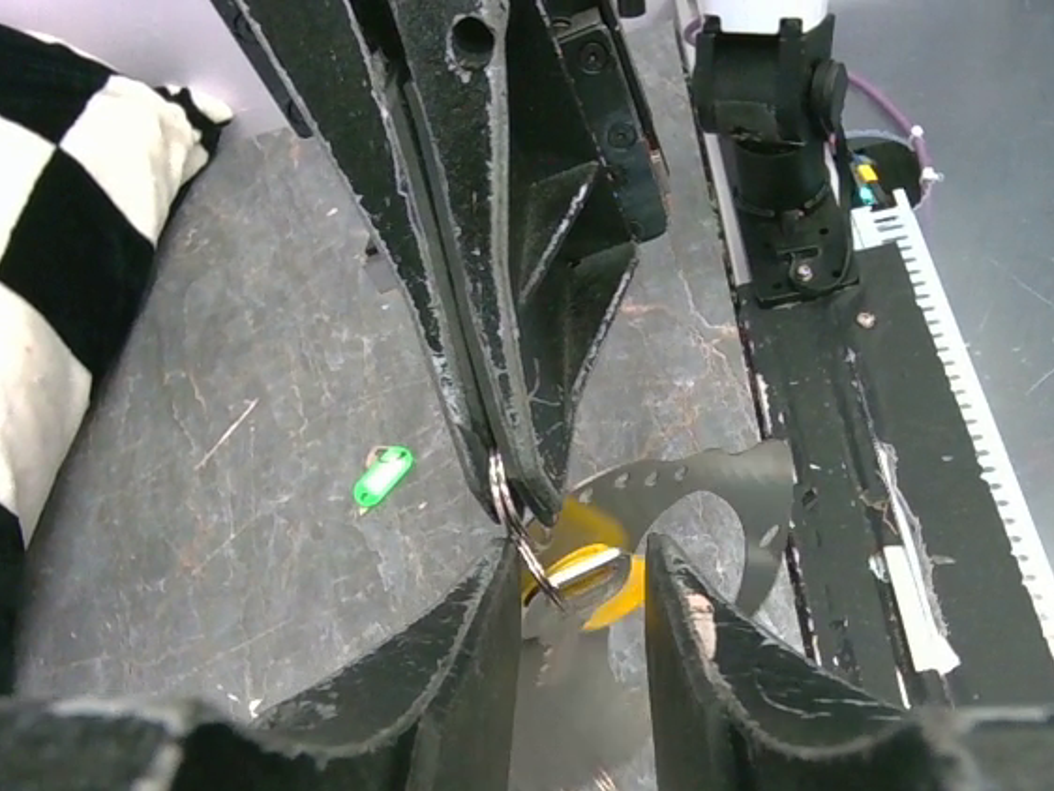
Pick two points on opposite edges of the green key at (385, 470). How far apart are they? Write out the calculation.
Actual size ≈ 4.8 cm
Endpoints: (358, 502), (405, 449)
Size in pixels = √((405 − 358)² + (502 − 449)²) = 71 px
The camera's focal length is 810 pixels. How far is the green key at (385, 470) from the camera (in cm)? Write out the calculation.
Depth = focal length × actual size ÷ size in pixels = 810 × 4.8 ÷ 71 = 54.8 cm
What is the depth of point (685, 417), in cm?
52.3
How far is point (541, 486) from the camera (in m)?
0.141
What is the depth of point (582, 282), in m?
0.184
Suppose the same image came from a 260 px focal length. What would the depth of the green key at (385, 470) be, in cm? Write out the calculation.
Depth = focal length × actual size ÷ size in pixels = 260 × 4.8 ÷ 71 = 17.6 cm
